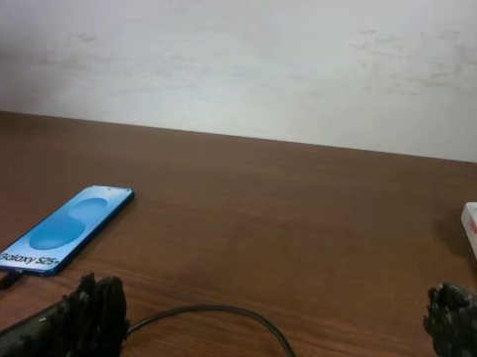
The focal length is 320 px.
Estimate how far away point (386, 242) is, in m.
0.38
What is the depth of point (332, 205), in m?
0.45
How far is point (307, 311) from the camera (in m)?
0.29
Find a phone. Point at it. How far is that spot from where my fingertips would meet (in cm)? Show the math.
Where the fingertips would meet: at (281, 295), depth ≈ 9.5 cm
Phone: at (43, 251), depth ≈ 33.8 cm
Forward = object depth - fingertip depth = 33.8 - 9.5 = 24.3 cm
Right of the fingertips ≈ -25.3 cm
Down from the fingertips ≈ 4.4 cm
Total distance = √(forward² + right² + down²) = √(24.3² + (-25.3)² + 4.4²) = 35.4 cm
